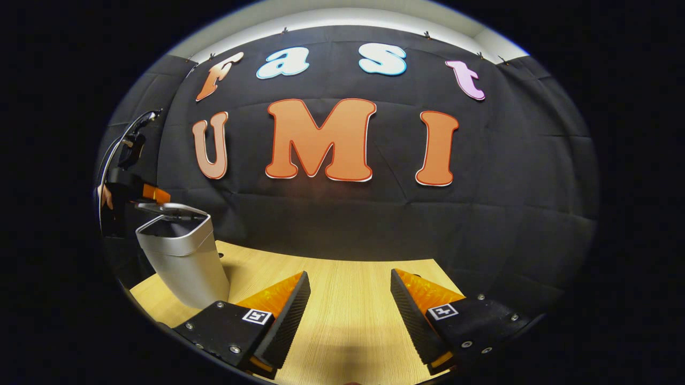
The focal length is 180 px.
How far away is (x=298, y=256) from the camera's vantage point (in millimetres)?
691

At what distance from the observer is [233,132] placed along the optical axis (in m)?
0.53

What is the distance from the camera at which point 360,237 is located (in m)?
0.63

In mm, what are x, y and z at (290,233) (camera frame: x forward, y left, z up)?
(647, 208, -167)

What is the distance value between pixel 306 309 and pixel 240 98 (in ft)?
2.91

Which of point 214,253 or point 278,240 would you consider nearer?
point 214,253

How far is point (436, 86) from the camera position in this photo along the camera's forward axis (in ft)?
1.43

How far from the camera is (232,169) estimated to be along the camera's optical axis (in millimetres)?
569

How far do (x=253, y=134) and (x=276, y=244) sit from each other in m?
0.52

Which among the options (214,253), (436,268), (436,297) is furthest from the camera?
(436,268)

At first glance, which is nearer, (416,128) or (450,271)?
(416,128)

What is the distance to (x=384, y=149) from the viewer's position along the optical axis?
516 millimetres

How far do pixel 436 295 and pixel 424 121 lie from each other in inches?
22.55

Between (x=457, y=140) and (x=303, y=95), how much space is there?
573 mm

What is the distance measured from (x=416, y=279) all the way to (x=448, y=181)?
540mm

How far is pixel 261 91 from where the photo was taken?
1.585ft

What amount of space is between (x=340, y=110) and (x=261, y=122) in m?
0.29

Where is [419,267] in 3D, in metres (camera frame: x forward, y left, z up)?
(0.619, -0.323, -0.339)

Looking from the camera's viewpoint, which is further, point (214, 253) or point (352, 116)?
point (352, 116)

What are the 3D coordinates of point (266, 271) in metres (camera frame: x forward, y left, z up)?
(0.551, 0.291, -0.324)

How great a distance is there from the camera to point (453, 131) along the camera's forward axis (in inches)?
18.82

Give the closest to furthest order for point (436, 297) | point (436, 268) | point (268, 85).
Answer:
point (436, 297) < point (268, 85) < point (436, 268)

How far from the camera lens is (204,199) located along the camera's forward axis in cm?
58.5
